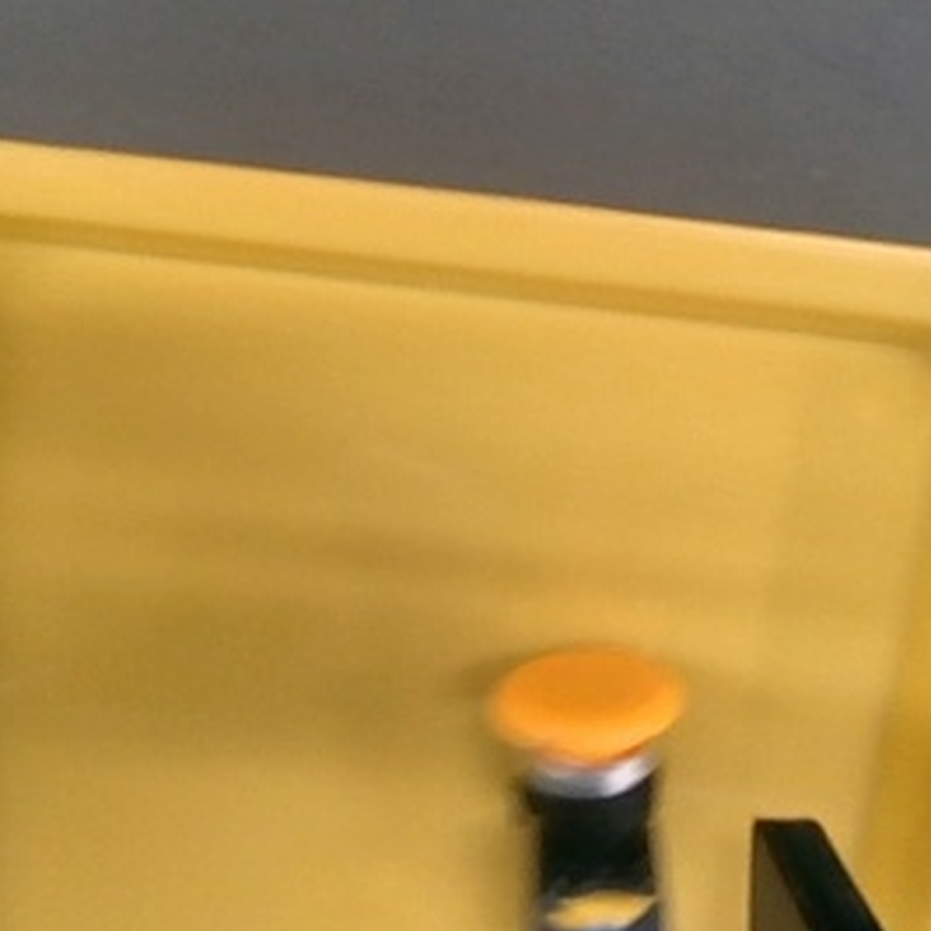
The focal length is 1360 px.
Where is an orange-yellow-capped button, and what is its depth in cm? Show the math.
Pixel: (582, 701)
Edges: (491, 707), (680, 707)
Span in pixels = 680 − 491 = 189 px
Physical span ≈ 3.9 cm
Depth = focal length × physical span ÷ span in pixels = 1360 × 3.9 ÷ 189 = 28.1 cm
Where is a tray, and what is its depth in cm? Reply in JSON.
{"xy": [183, 481], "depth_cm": 30.3}
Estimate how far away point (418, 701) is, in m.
0.31
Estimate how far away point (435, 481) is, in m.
0.30
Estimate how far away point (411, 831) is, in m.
0.32
